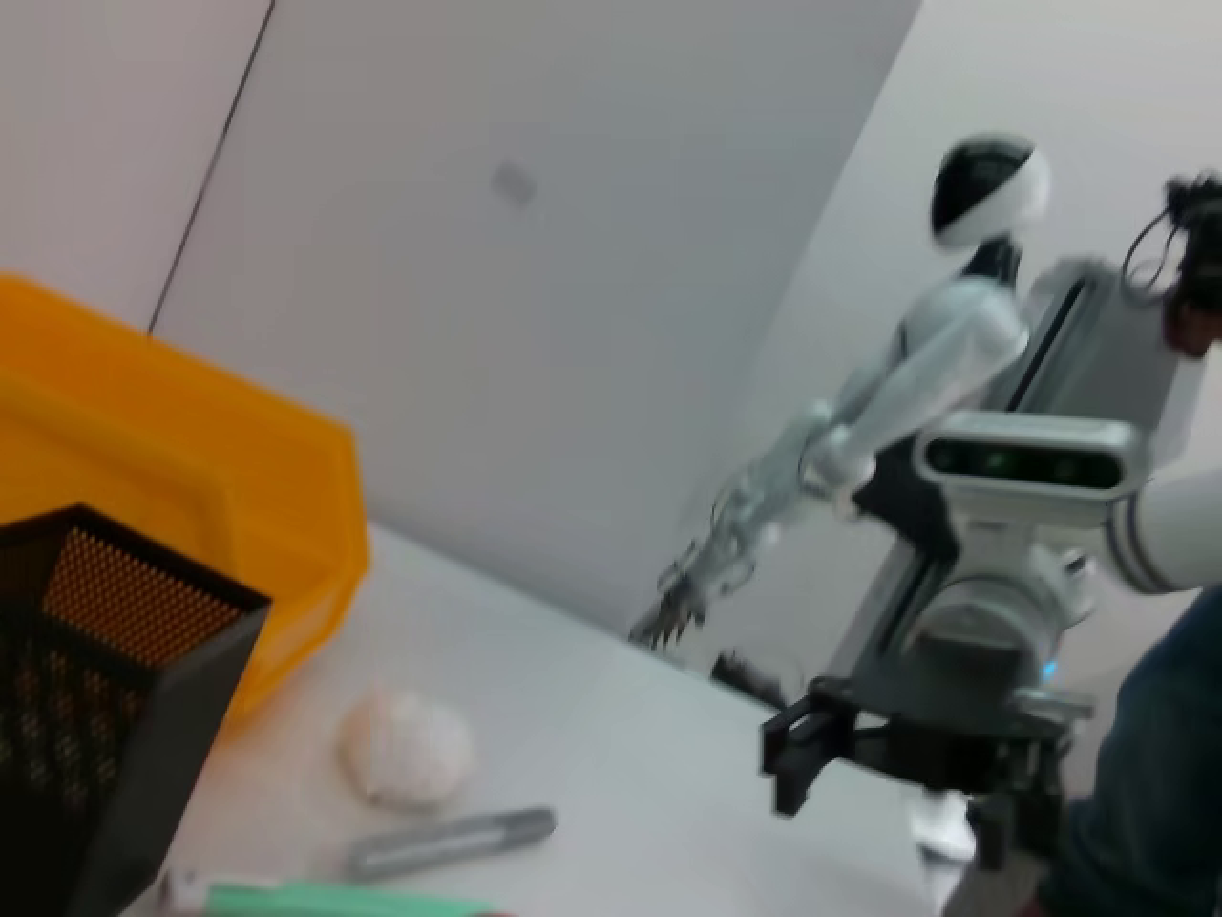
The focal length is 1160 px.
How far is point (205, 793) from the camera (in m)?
0.44
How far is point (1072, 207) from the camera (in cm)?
241.9
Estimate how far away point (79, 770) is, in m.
0.31
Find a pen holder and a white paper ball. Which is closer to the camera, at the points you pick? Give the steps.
Pen holder: at (149, 677), depth ≈ 30.0 cm
White paper ball: at (405, 746), depth ≈ 47.5 cm
Compare the depths: 30.0 < 47.5
Answer: pen holder
